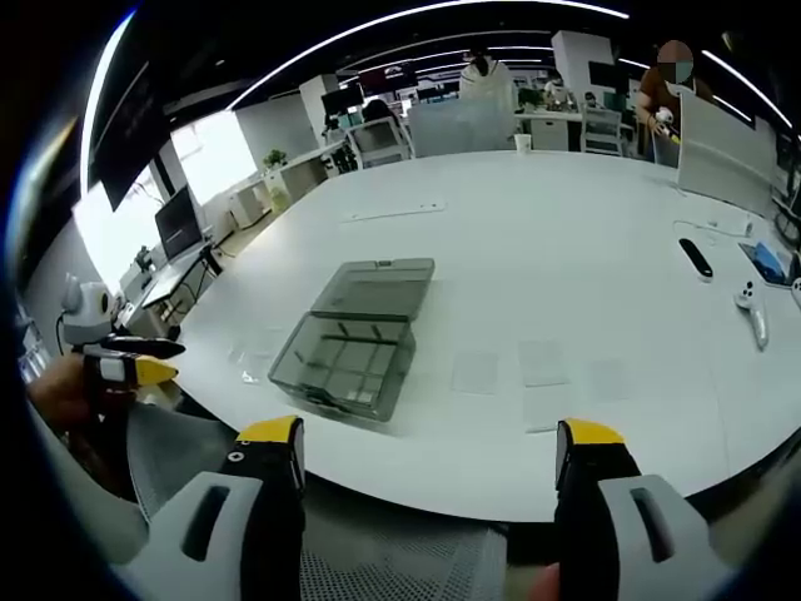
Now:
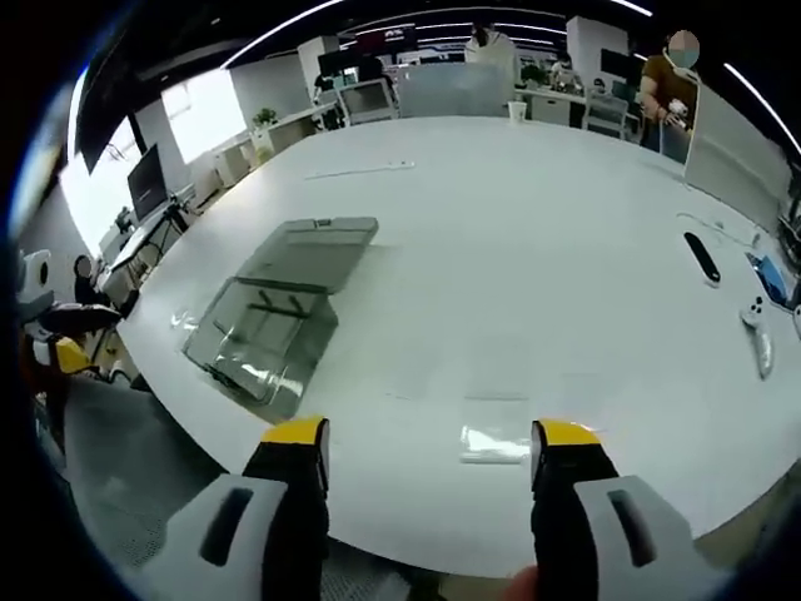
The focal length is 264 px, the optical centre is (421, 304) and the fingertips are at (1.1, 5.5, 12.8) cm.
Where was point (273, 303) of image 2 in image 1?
[350, 333]
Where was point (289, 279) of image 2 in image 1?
[365, 312]
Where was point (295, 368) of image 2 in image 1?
[390, 385]
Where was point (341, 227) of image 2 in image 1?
[401, 267]
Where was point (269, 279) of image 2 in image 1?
[345, 313]
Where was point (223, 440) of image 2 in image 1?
[322, 452]
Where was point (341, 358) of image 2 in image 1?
[422, 372]
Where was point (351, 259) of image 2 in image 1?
[417, 293]
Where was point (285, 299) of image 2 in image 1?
[367, 328]
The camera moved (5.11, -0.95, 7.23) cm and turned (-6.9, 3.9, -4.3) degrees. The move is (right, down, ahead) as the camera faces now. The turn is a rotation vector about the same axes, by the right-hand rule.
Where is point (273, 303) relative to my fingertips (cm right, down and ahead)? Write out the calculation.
Match in image 1: (350, 333)
Lens distortion: too large to triangulate
Estimated depth ≈ 27.3 cm
Right of the camera ≈ -17.3 cm
Down from the camera ≈ -0.1 cm
Offset = (right, down, depth) − fingertips = (-17.3, -0.1, 27.3) − (1.1, 5.5, 12.8) = (-18.4, -5.6, 14.5) cm
Between the fingers? no
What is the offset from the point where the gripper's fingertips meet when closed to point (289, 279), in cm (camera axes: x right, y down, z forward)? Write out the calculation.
Match in image 1: (365, 312)
Lens distortion: too large to triangulate
Estimated depth ≈ 27.1 cm
Right of the camera ≈ -14.9 cm
Down from the camera ≈ -2.8 cm
Offset = (right, down, depth) − fingertips = (-14.9, -2.8, 27.1) − (1.1, 5.5, 12.8) = (-16.0, -8.3, 14.3) cm
Between the fingers? no
